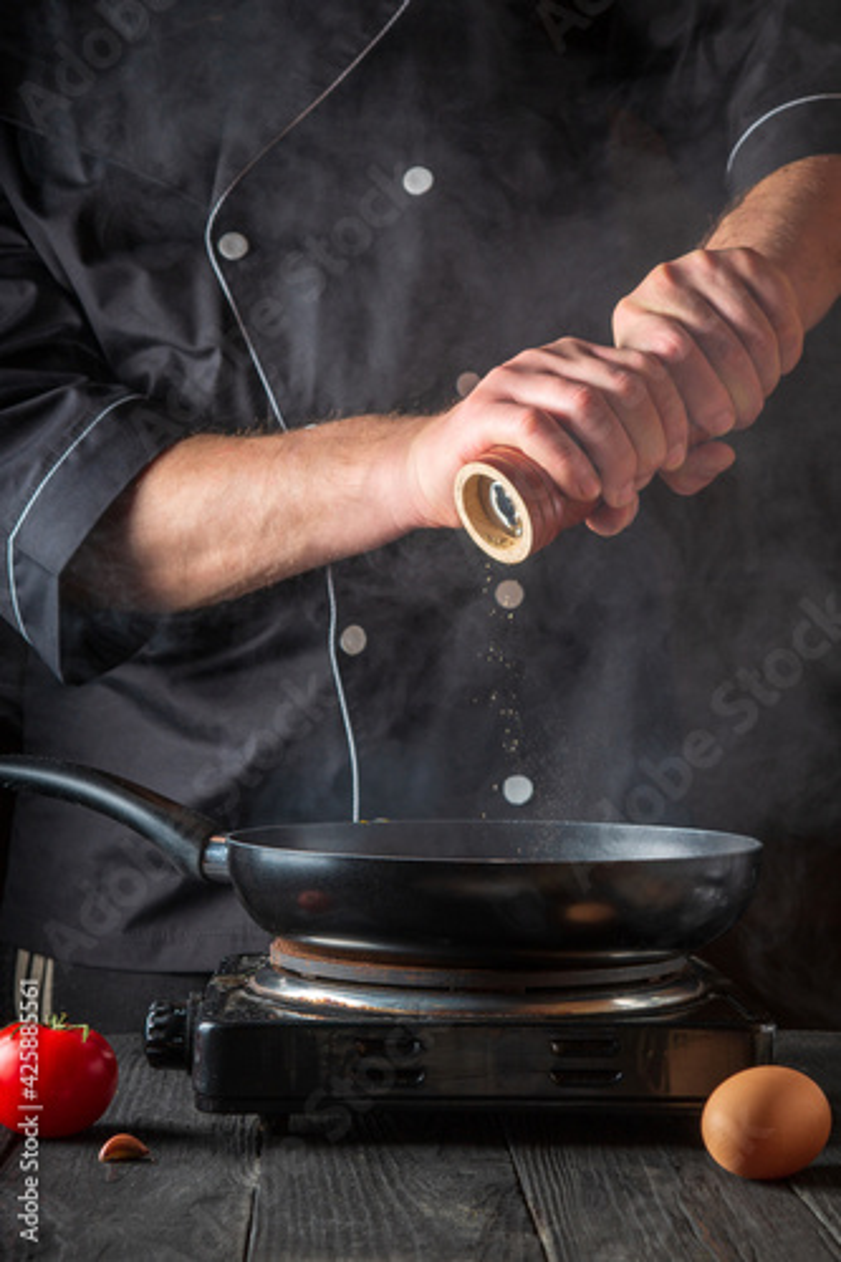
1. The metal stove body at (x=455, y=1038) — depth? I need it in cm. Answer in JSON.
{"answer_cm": 89.5}
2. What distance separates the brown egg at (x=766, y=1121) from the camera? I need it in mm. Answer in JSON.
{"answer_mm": 849}
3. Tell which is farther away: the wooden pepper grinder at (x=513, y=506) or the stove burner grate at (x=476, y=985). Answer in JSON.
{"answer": "wooden pepper grinder"}
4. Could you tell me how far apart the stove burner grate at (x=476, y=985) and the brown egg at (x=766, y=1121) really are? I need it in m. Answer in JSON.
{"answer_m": 0.143}
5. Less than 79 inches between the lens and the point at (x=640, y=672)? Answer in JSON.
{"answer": true}
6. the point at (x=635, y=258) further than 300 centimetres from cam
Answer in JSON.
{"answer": false}
